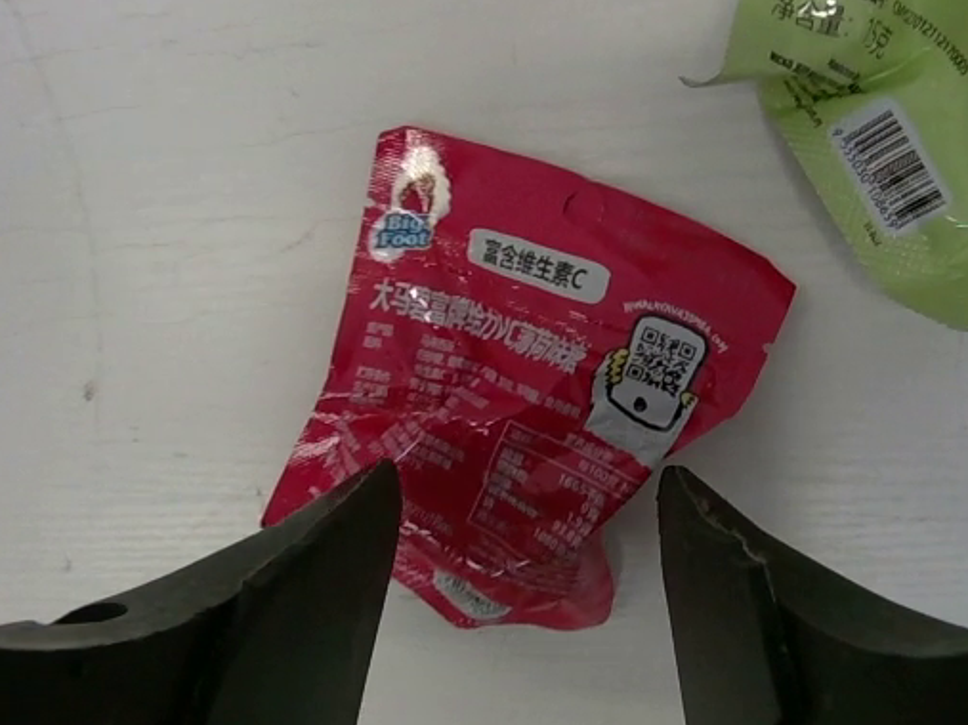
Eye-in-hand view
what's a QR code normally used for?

It's scanned with a phone or reader to open a link or pull up information.

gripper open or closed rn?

It's open, with a wide gap between the two fingers.

Say whether the pink packet near [522, 380] is less than 1 centimeter from the pincer tips. Reply YES or NO.

NO

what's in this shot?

A crinkled red Big Foot packet with Chinese text lies on a white surface near two black gripper fingers, with part of a green packet at the top right.

Exercise: find the lateral displacement from the fingertips to the light green packet near [942, 103]. Roughly is fine.

7 centimeters to the right, roughly.

